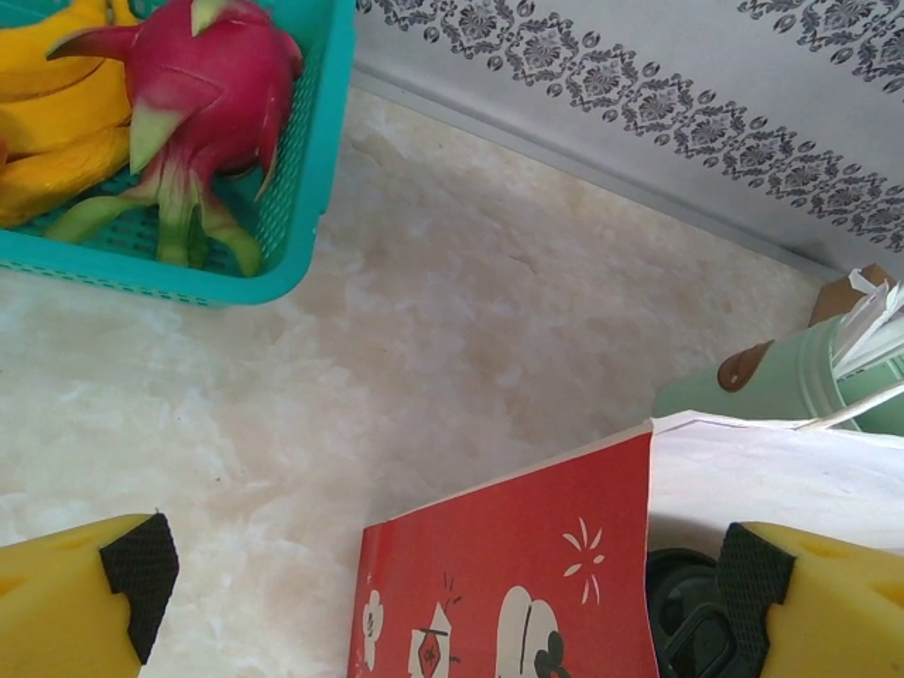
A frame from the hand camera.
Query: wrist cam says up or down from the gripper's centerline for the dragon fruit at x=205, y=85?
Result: To point right at the dragon fruit at x=205, y=85, the image-frame shift for the gripper is up.
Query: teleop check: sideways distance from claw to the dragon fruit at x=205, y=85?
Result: Compared with the fingertips, the dragon fruit at x=205, y=85 sits off to the side by 13.7 cm to the left.
